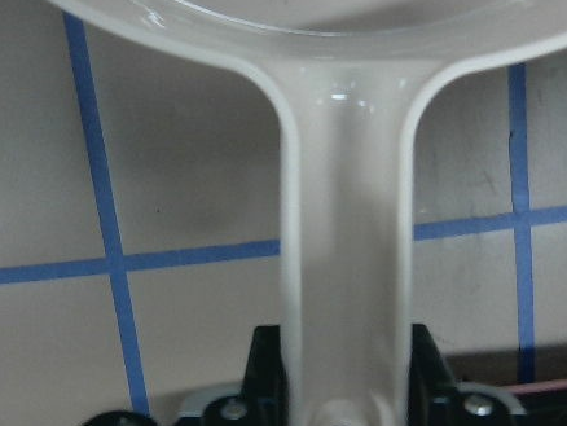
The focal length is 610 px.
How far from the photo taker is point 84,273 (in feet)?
1.16

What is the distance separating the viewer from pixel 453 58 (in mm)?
140

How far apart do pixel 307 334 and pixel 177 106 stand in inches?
8.54

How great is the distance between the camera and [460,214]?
35.2 cm

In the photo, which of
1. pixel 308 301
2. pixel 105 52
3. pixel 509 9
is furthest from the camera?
pixel 105 52

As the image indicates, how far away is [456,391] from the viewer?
119 mm

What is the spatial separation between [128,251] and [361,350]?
0.23 meters

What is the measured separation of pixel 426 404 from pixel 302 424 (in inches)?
1.25

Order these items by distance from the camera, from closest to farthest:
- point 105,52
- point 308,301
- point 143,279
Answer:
point 308,301
point 105,52
point 143,279

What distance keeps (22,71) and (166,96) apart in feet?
0.25

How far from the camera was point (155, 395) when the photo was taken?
37.0 centimetres

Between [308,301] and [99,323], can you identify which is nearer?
[308,301]

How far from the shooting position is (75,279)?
0.35 meters

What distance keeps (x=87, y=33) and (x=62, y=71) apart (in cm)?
2.5

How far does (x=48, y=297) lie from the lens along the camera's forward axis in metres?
0.35

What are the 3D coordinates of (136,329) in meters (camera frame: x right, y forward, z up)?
(-0.087, 0.361, -0.069)

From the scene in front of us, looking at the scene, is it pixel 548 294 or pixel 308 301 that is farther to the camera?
pixel 548 294

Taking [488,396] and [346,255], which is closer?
[488,396]

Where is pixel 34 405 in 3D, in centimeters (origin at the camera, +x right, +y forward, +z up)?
(-15.0, 36.9, -11.6)

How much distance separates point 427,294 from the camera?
36.3 cm

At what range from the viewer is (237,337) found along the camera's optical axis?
364 mm

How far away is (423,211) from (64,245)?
20.8 centimetres

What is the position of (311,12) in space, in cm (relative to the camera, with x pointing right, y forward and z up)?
(0.9, 19.2, 6.4)
